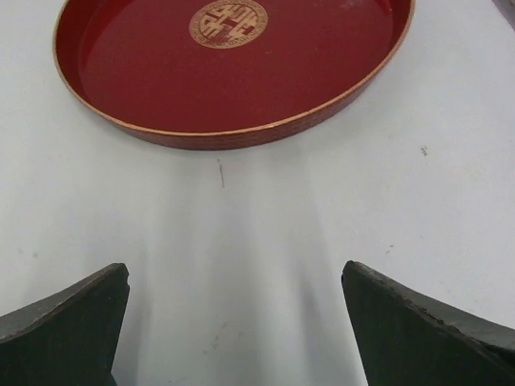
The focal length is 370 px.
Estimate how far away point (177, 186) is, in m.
0.265
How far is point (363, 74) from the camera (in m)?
0.281
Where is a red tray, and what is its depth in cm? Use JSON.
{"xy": [233, 65], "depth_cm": 31.3}
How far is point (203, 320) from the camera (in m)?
0.218
